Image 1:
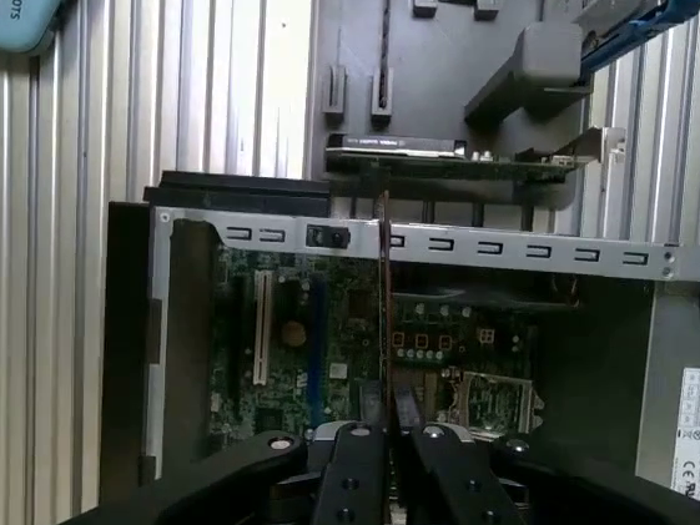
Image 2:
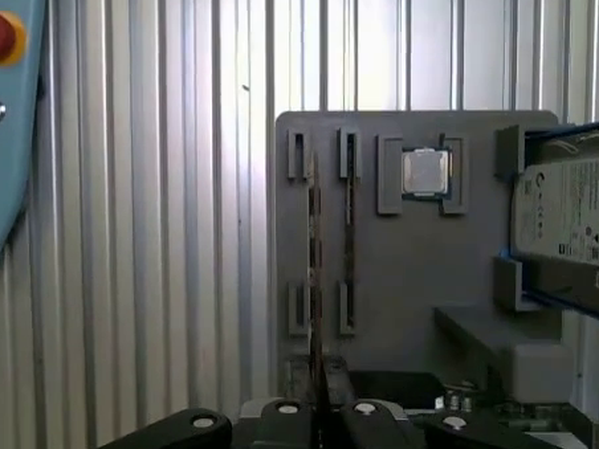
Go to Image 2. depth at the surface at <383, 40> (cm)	38.8
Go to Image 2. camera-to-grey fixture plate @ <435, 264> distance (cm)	39.0
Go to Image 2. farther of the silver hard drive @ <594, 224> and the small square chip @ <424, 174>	small square chip
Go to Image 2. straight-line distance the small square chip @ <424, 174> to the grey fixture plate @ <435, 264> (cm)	6.7
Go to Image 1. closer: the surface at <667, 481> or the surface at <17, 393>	surface at <667, 481>
